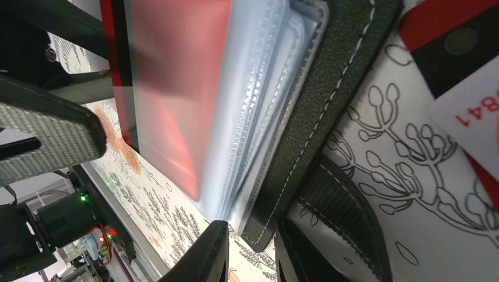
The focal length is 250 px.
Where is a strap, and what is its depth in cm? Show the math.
Location: (329, 195)
Edges: (308, 173), (386, 251)
Span in pixels = sqrt((386 - 308)^2 + (251 - 173)^2) = 110 px
Actual span ≈ 2.9 cm
Depth = focal length * actual span / span in pixels = 250 * 2.9 / 110 = 6.6 cm
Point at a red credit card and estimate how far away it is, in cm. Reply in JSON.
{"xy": [449, 27], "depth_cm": 4.2}
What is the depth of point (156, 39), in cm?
7.9
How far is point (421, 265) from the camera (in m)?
0.063
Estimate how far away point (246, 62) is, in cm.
6.4
